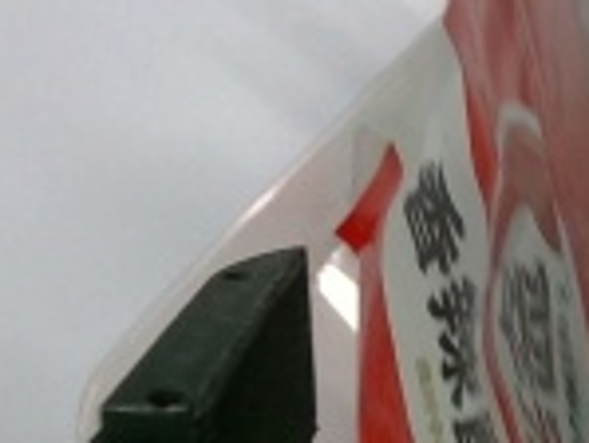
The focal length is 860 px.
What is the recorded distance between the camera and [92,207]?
0.312 m

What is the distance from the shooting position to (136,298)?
299 mm

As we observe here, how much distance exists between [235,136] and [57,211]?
64mm

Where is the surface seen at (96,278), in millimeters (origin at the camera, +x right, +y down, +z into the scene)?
(-62, 19, 303)

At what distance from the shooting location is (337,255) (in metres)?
0.293

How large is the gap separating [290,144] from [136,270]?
67mm

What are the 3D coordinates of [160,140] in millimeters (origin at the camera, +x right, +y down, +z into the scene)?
(-44, -28, 318)

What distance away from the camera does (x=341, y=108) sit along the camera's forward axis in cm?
31.6

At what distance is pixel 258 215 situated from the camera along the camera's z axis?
0.834 feet

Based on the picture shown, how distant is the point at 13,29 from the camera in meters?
0.339

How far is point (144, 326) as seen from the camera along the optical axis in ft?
0.946

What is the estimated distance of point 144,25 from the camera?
1.100 feet

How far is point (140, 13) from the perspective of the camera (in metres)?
0.337

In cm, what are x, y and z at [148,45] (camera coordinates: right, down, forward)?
(-5.0, -6.3, 33.2)
